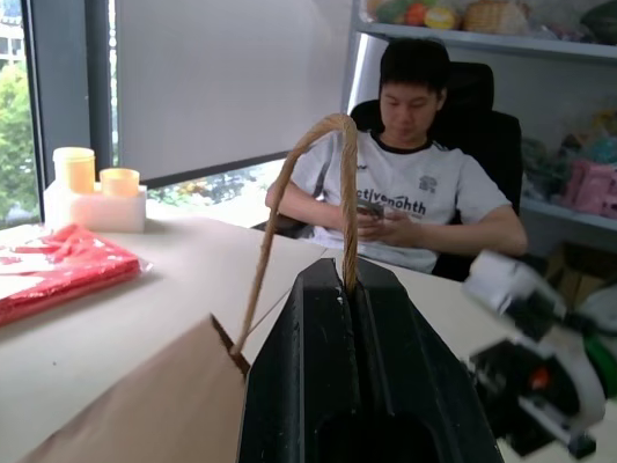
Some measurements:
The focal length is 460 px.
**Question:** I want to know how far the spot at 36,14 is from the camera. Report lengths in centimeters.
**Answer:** Depth: 98 centimeters.

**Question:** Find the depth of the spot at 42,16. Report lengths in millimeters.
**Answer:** 975 millimeters.

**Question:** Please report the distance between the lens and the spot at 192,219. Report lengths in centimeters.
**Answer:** The camera is 82 centimeters from the spot at 192,219.

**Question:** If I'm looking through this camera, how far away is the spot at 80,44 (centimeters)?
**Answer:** Roughly 97 centimeters from the viewpoint.

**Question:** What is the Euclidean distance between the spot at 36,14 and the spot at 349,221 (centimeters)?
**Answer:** 117 centimeters

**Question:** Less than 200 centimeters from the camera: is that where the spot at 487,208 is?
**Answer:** Yes.

